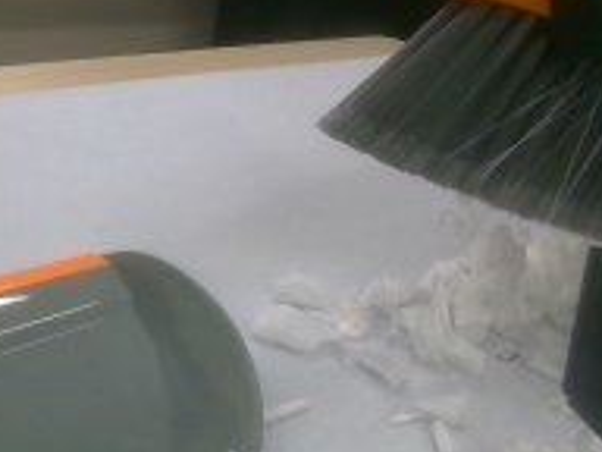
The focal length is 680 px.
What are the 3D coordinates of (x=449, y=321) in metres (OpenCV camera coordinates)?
(0.061, 0.041, 0.301)

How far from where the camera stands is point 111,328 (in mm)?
241

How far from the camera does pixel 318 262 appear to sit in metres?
0.317

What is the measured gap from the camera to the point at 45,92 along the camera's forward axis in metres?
0.413

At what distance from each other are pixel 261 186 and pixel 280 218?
3.2 centimetres

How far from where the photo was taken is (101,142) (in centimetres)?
37.1

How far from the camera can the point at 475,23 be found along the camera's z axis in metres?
0.226

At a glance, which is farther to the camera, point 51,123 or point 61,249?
point 51,123

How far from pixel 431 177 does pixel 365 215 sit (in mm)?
139

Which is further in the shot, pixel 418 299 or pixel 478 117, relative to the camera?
pixel 418 299

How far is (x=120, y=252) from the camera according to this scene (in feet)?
0.886

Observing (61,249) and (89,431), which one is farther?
(61,249)

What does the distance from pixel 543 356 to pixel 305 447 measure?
12.4cm

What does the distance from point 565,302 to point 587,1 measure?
16.2 cm

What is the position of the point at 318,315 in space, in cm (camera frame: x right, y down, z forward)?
(0.6, 3.7, 28.3)

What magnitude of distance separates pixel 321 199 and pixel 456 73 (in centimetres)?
15.6

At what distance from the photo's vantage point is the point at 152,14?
1725 mm

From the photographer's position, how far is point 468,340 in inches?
11.52

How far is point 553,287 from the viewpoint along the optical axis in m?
0.340

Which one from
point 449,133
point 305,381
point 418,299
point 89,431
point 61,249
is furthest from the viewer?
point 418,299

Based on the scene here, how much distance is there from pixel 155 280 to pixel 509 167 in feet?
0.415

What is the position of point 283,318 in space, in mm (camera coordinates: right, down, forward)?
(-8, 37, 275)

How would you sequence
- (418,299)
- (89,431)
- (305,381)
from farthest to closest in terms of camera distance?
(418,299) > (305,381) > (89,431)
